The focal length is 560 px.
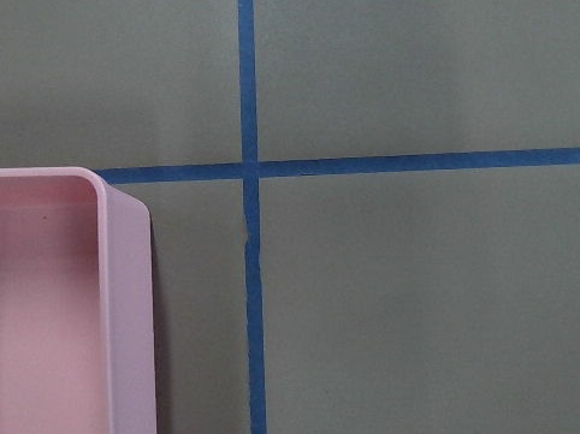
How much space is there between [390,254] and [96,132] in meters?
0.21

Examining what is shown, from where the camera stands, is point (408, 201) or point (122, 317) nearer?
point (122, 317)

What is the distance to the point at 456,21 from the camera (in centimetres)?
35.8

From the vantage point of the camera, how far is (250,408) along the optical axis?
35.6cm

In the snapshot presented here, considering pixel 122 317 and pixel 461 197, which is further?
pixel 461 197

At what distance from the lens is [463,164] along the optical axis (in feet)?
1.17

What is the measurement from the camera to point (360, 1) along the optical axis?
0.36 meters

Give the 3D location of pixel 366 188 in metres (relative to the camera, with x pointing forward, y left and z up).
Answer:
(0.358, -0.049, 0.019)

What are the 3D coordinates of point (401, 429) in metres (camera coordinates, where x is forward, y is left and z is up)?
(0.355, -0.070, -0.133)

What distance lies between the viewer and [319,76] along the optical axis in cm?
35.9

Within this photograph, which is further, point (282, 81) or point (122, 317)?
point (282, 81)

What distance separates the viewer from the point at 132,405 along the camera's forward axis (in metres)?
0.29

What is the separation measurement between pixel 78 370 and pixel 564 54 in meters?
0.37

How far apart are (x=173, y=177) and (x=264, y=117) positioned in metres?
0.07

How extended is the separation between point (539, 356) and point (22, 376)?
329 mm

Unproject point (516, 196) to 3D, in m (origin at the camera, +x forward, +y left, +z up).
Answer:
(0.356, -0.143, 0.013)

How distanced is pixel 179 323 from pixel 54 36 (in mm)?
208

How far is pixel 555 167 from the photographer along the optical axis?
35.6 centimetres

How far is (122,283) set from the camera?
28.0 cm

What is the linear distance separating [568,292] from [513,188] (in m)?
0.07

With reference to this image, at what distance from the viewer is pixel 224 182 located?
35.9cm
